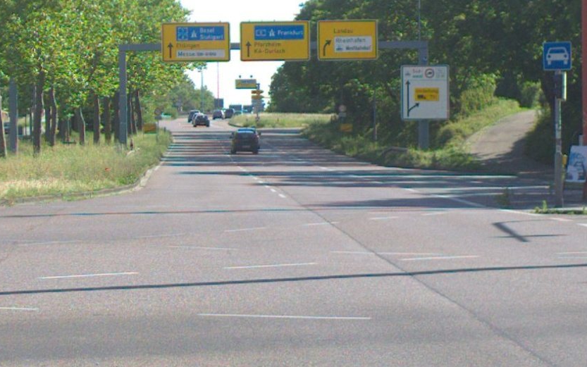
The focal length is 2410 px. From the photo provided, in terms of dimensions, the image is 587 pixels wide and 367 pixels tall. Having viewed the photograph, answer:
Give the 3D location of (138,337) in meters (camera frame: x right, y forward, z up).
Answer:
(-1.17, 18.20, -1.16)

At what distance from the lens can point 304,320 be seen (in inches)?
787

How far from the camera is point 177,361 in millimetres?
16413

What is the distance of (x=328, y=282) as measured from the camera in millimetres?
25052

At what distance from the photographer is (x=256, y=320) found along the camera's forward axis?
19.9m

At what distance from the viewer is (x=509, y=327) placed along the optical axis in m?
19.3

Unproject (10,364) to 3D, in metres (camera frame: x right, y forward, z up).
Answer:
(-1.88, 15.99, -1.20)

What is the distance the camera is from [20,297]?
72.8 feet

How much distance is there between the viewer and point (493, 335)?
1865 cm

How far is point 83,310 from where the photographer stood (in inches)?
808

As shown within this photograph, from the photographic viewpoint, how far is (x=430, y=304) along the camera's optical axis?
21674 mm
